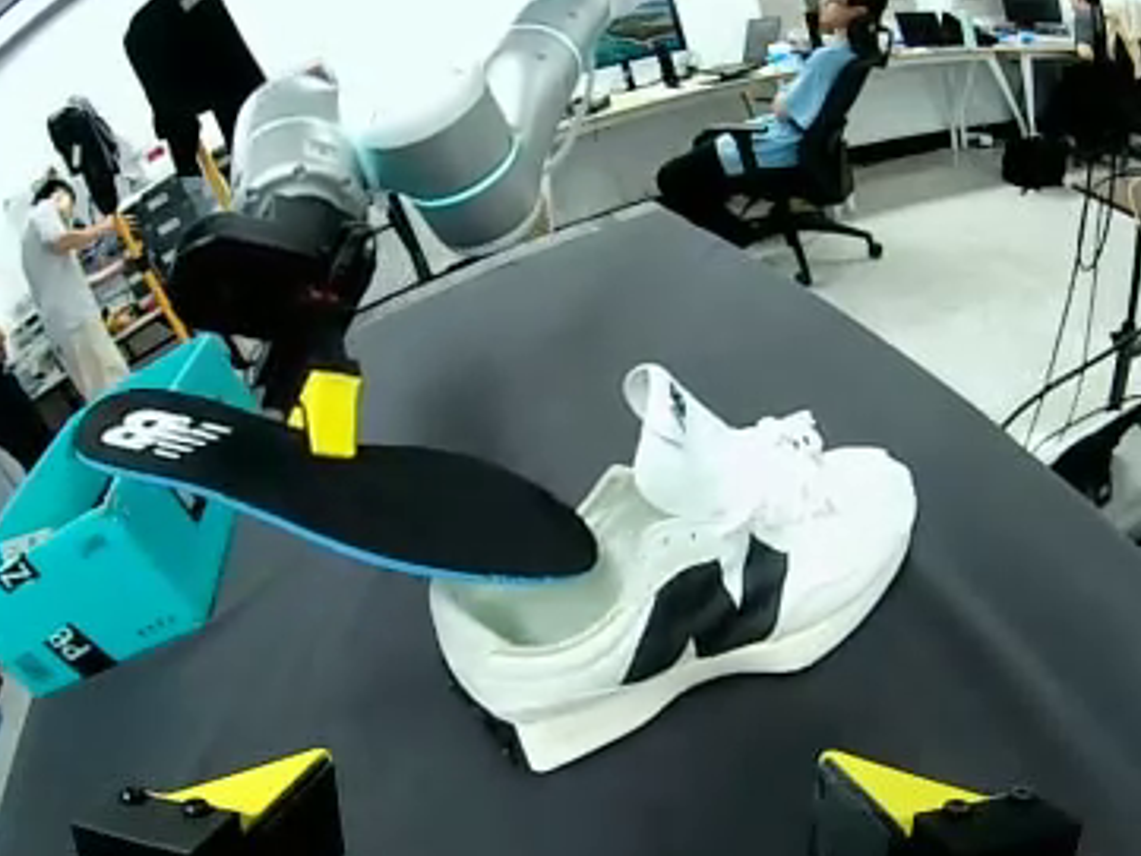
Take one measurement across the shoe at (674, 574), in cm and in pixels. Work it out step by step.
Actual span ≈ 24.2 cm
Edges: (515, 744), (813, 426)
Span in pixels = √((813 - 515)² + (744 - 426)²) = 436 px
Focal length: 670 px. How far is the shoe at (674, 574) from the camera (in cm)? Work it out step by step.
Distance from the camera = focal length · actual span / span in pixels = 670 · 24.2 / 436 = 37.2 cm
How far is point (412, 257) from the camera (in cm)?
304.0
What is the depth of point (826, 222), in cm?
245.0
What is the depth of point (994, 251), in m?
2.180
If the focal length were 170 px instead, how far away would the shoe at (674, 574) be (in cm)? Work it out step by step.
Distance from the camera = focal length · actual span / span in pixels = 170 · 24.2 / 436 = 9.4 cm
